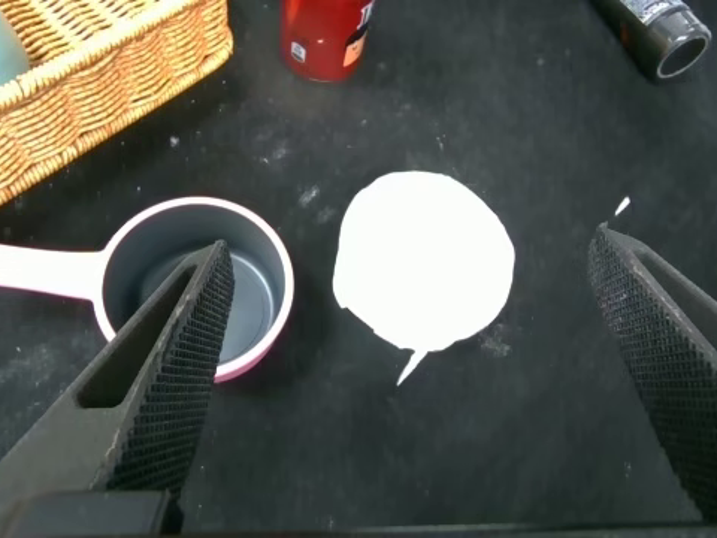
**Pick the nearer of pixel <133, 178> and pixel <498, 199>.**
Pixel <133, 178>.

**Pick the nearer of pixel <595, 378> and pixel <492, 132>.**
Pixel <595, 378>.

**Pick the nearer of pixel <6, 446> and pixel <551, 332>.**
Pixel <6, 446>.

